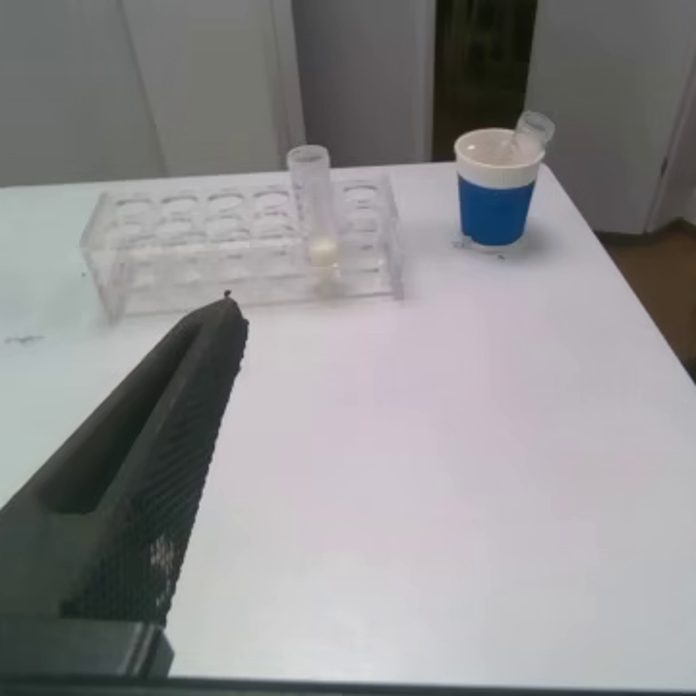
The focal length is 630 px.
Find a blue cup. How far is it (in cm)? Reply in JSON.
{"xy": [497, 155], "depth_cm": 54.7}
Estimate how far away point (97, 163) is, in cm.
135.5
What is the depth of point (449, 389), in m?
0.449
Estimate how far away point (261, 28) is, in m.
0.996
